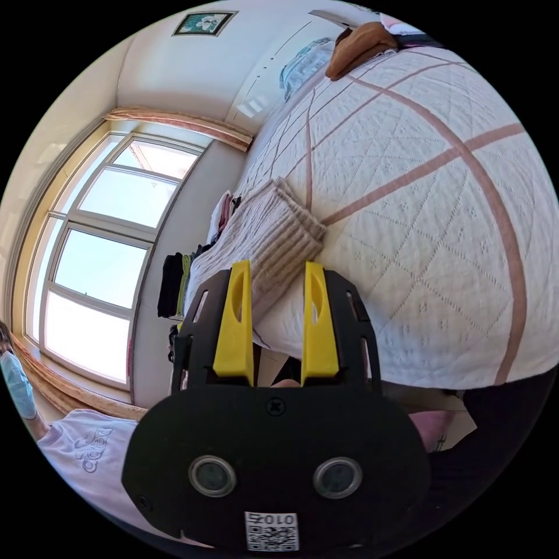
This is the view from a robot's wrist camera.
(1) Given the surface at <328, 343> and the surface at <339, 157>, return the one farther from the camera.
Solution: The surface at <339, 157>
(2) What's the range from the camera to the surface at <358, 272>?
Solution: 13.8 centimetres
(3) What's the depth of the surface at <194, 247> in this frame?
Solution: 134.0 centimetres
